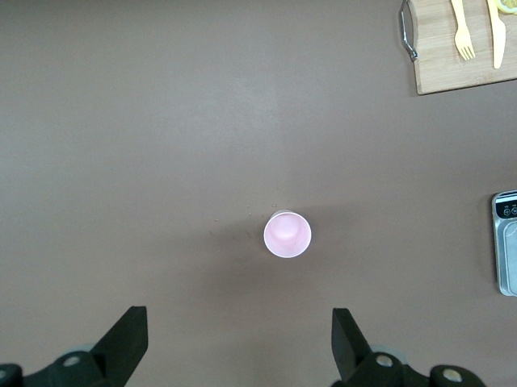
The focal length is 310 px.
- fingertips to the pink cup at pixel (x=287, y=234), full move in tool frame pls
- 0.060 metres to the right / 0.044 metres down / 0.420 metres forward
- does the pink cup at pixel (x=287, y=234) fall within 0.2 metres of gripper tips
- no
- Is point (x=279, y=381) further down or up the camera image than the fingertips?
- down
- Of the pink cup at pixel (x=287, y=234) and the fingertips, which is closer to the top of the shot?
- the pink cup at pixel (x=287, y=234)
